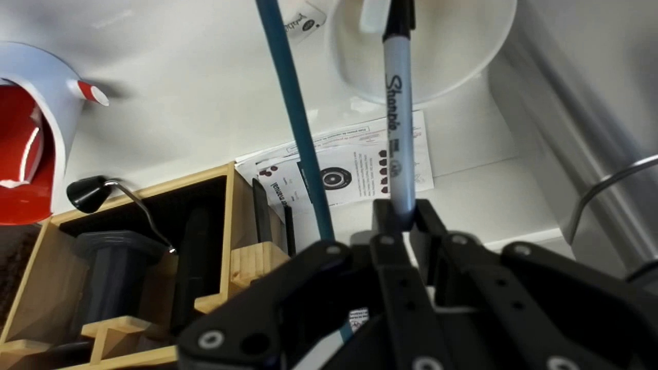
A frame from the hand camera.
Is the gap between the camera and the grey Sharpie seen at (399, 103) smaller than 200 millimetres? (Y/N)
Y
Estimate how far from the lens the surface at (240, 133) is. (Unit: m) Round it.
It's 0.36 metres away.
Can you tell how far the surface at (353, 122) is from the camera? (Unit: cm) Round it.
About 37 centimetres.
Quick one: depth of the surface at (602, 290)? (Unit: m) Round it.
Roughly 0.10 metres.
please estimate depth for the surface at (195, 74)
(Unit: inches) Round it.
Approximately 12 inches.
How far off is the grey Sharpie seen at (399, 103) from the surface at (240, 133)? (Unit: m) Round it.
roughly 0.24 metres
